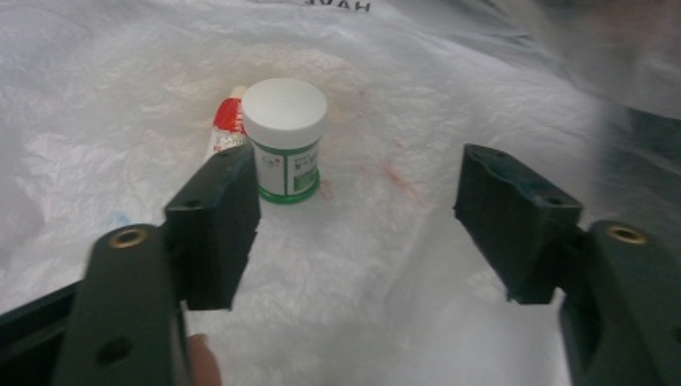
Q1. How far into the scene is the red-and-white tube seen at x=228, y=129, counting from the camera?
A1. 201 millimeters

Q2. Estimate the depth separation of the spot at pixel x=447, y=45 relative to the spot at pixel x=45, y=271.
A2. 163 millimeters

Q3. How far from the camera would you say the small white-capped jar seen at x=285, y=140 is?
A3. 157 millimeters

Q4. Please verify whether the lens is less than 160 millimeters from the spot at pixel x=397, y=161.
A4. no

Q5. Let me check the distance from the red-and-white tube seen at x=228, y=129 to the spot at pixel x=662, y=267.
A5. 191 millimeters

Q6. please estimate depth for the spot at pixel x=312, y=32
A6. 308 millimeters

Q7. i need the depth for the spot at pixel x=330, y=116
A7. 242 millimeters

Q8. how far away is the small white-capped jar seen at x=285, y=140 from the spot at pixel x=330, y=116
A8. 92 millimeters

